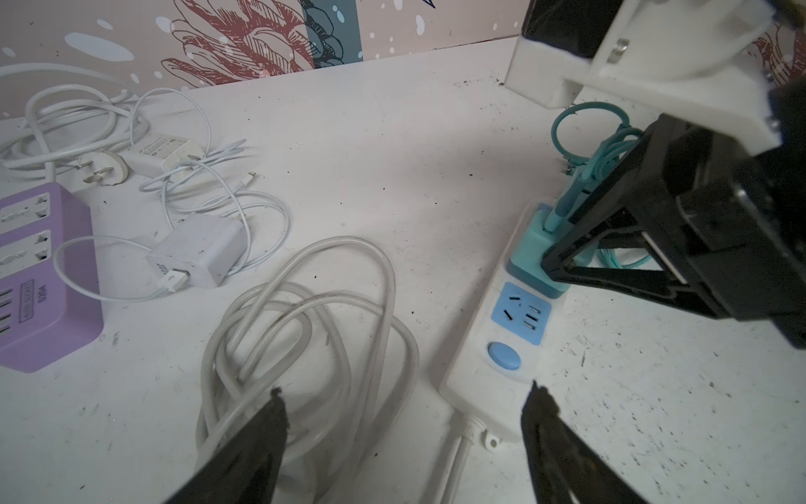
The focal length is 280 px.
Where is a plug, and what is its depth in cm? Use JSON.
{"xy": [105, 169], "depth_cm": 28.7}
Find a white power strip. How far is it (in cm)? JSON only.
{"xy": [485, 389], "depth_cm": 16.7}
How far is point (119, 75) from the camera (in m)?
0.414
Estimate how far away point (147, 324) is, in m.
0.217
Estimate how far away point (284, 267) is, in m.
0.238
